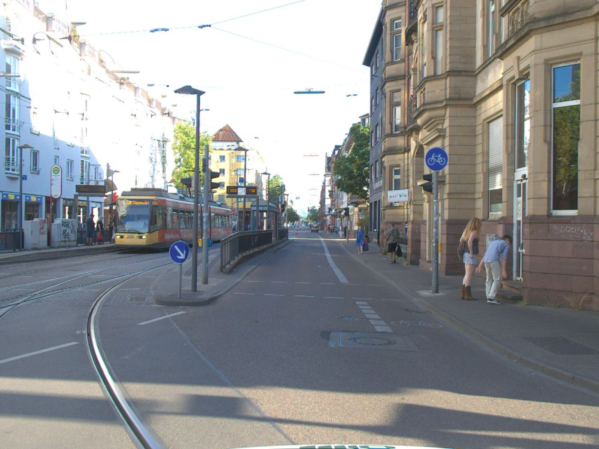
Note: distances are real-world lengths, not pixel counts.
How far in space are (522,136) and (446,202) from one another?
6362 millimetres

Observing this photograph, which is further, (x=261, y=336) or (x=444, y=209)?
(x=444, y=209)

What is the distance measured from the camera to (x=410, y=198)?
2662cm

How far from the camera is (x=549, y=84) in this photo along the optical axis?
11.7 m

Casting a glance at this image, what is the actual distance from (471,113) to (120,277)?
39.7ft

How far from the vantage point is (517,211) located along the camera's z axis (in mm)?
13784

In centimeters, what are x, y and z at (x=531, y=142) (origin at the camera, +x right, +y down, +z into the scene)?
(482, -162, 1244)

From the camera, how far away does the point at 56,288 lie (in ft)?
43.4

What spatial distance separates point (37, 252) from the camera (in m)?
25.2

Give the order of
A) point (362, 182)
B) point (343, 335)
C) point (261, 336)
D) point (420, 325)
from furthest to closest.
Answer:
point (362, 182) > point (420, 325) > point (343, 335) > point (261, 336)

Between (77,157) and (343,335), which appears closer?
(343,335)

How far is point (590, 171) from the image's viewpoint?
37.6 ft

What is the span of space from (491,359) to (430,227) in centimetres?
1571

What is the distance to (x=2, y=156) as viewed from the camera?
39.9 metres

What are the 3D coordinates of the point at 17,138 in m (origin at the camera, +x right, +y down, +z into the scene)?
(-19.09, -5.57, 41.36)

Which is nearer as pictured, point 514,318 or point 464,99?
point 514,318

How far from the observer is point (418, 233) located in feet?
86.1

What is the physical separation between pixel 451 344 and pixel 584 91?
21.1 ft

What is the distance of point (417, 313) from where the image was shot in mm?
11660

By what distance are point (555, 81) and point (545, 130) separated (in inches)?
38.7

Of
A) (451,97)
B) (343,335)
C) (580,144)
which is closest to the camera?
(343,335)

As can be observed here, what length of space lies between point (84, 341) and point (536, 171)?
9.28 meters

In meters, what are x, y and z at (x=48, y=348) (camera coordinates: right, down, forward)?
(-2.69, 1.28, 6.58)
